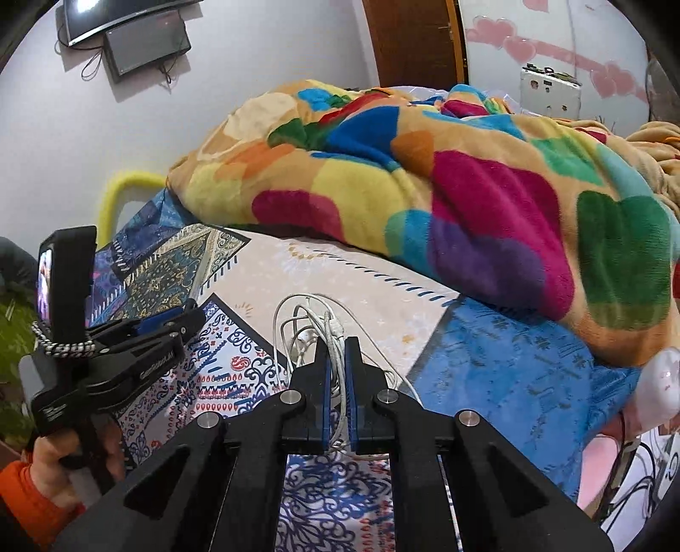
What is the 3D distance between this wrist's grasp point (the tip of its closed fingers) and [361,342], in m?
0.05

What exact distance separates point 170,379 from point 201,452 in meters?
0.18

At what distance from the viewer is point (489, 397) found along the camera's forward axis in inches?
5.10

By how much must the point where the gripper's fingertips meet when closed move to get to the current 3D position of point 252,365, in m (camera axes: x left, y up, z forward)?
(0.062, -0.027, 0.055)

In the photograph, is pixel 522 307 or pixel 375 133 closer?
pixel 522 307

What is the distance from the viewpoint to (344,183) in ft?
0.93

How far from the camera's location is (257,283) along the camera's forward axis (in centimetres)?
24.2

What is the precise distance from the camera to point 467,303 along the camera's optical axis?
18.0cm

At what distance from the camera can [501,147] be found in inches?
7.96

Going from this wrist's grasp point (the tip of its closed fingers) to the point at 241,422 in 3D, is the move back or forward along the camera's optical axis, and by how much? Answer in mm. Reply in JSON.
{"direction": "back", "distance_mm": 61}

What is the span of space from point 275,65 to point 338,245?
5.470 ft

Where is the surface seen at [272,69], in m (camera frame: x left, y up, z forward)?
(0.380, 1.345, 1.225)

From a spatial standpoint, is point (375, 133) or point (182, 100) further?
point (182, 100)

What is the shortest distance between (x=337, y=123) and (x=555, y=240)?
1.260ft

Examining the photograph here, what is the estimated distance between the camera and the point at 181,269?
0.30 meters

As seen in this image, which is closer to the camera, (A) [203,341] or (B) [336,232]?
(A) [203,341]

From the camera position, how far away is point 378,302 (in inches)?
7.76

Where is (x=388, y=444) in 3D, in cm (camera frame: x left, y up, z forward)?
(-1.6, -4.7, 6.4)

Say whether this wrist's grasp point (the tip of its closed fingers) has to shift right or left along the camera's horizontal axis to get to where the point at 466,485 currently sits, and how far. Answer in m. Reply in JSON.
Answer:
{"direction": "right", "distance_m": 0.034}

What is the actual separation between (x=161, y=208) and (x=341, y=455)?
2.127 ft

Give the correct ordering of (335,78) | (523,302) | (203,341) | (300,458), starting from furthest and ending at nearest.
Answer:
(335,78) > (203,341) > (523,302) > (300,458)

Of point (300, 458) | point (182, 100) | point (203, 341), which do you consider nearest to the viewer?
point (300, 458)

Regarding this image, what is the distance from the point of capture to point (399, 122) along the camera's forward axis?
0.28m

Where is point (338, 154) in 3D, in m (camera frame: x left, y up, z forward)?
(-0.008, 0.166, 0.316)

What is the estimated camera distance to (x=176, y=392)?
0.582 ft

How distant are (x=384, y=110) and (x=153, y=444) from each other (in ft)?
1.50

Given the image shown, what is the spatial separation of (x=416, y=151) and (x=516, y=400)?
0.834 feet
